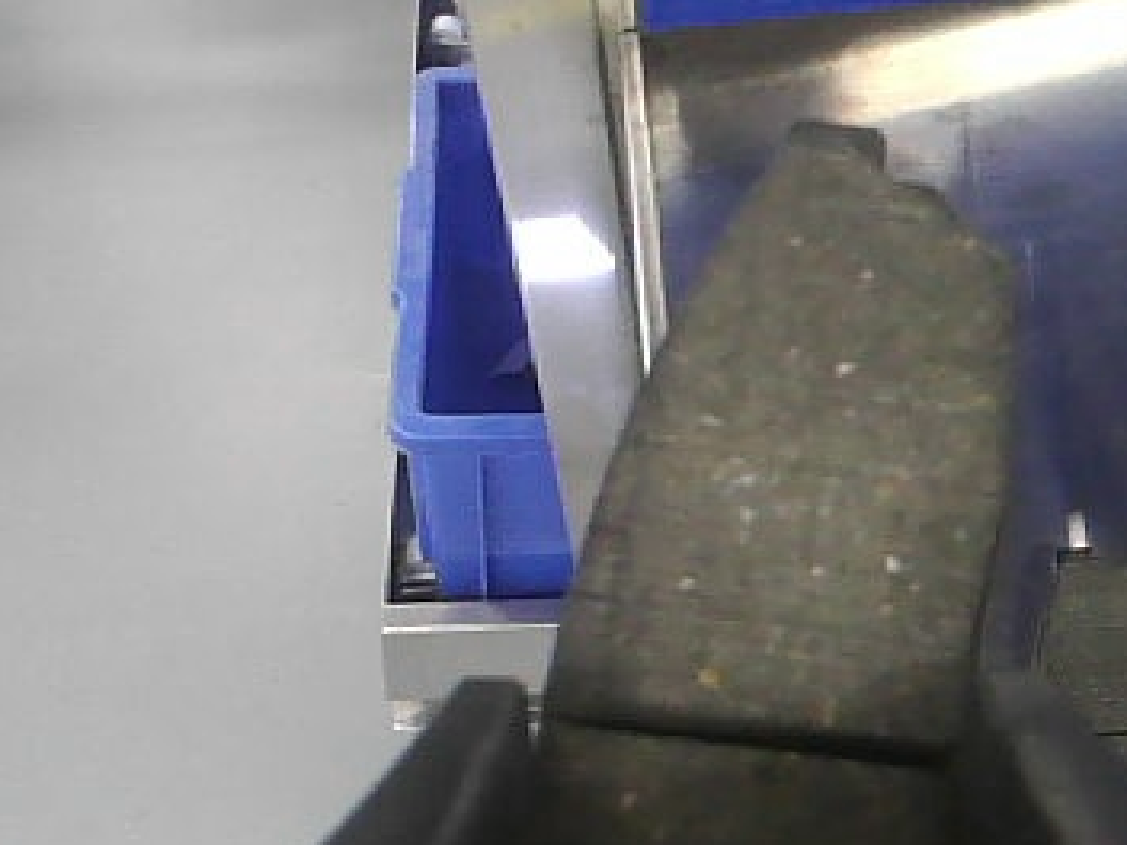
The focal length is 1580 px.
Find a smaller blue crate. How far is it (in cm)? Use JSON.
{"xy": [504, 526], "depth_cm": 90.8}
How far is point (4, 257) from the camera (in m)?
1.728
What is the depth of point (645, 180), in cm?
52.9
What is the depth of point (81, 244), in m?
1.741
